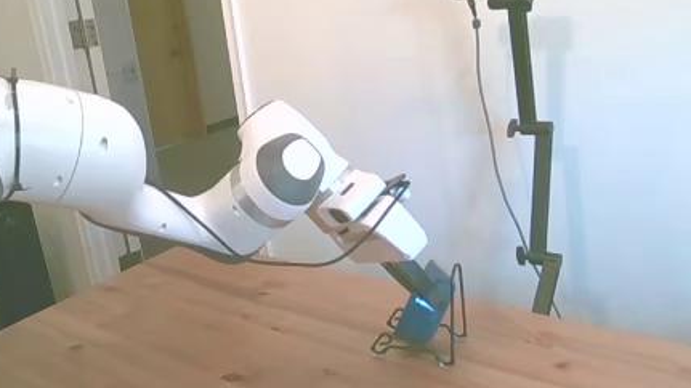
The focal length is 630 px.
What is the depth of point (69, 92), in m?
0.559
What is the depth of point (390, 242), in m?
0.731
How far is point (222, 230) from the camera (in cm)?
74.6
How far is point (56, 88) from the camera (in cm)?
55.2
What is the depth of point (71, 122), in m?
0.537
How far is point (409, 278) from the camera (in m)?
0.805
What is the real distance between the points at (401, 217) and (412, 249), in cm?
3.9
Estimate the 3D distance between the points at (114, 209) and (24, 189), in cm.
9.8
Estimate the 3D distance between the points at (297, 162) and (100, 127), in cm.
24.3
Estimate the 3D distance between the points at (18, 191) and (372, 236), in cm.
42.0
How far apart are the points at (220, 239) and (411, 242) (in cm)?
22.4
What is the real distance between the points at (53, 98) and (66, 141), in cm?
4.0
